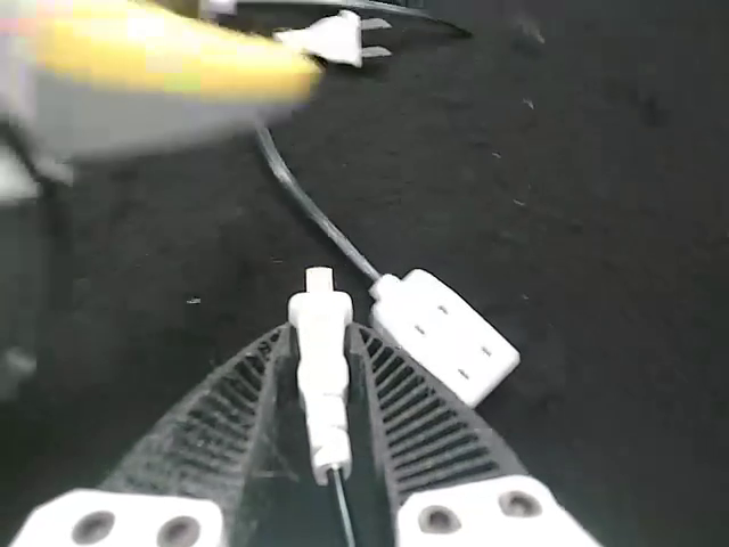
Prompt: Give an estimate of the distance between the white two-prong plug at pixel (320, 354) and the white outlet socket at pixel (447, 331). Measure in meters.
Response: 0.072 meters.

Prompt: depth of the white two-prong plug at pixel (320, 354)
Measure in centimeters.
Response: 12.3 centimeters.

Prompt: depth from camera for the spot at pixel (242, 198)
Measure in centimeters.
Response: 22.0 centimeters.

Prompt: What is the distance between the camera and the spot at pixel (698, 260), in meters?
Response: 0.229 meters.

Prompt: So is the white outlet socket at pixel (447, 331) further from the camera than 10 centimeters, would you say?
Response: Yes.

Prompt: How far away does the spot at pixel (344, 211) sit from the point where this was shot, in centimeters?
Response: 22.2 centimeters.

